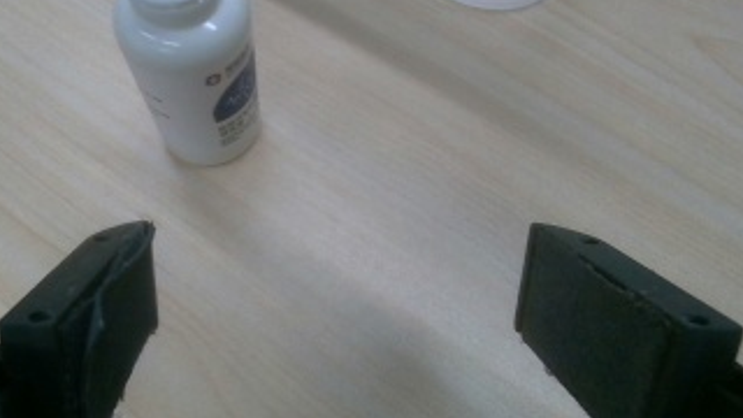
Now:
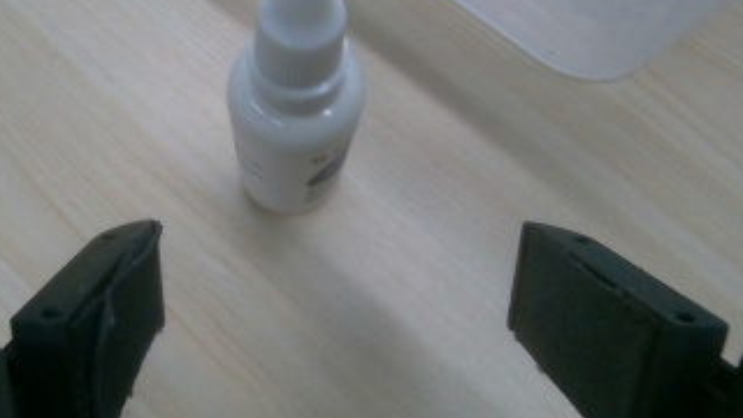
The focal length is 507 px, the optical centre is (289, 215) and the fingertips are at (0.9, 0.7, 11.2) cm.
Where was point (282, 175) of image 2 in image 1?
[184, 107]
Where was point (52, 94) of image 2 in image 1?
out of view
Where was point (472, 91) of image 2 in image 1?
[388, 33]
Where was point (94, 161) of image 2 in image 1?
[13, 137]
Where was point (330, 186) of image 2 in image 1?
[246, 127]
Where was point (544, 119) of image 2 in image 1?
[462, 52]
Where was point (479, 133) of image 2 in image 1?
[399, 71]
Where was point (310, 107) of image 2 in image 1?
[189, 17]
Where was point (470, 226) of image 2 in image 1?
[402, 161]
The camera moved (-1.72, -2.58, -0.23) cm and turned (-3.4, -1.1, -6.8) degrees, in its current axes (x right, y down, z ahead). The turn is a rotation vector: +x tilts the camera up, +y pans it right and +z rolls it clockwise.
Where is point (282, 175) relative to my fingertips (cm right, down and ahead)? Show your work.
In image 1: (184, 107)
Lens distortion: small
With the camera's turn undone = (184, 107) rotated by (3.4, 1.1, 6.8) degrees = (208, 64)
Parallax in y = 64 - 175 = -111 px
Pixels from centre = 64 - 215 = -151 px
Depth = (focal length * move down - pixels from centre * move ahead) / parallax = (507 * (-2.58) - (-151) * (-0.23)) / (-111) = (-1308.06 - 34.73) / (-111) = -1342.79 / (-111) = 12.1 cm
Right of the camera = (x - centre x) * depth / focal length = (282 - 289) * 12.1 / 507 = -0.2 cm
Down from the camera = (y - centre y) * depth / focal length = (175 - 215) * 12.1 / 507 = -1.0 cm
Offset = (right, down, depth) - fingertips = (-0.2, -1.0, 12.1) - (0.9, 0.7, 11.2) = (-1.1, -1.7, 0.9) cm
Between the fingers? maybe
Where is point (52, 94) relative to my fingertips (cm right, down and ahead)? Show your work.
In image 1: out of view, so can't triangulate
Depth by eye: about 16.1 cm
Right of the camera = (x - centre x) * depth / focal length = (52 - 289) * 16.1 / 507 = -7.5 cm
Down from the camera = (y - centre y) * depth / focal length = (94 - 215) * 16.1 / 507 = -3.8 cm
Offset = (right, down, depth) - fingertips = (-7.5, -3.8, 16.1) - (0.9, 0.7, 11.2) = (-8.4, -4.5, 4.9) cm
Between the fingers? no
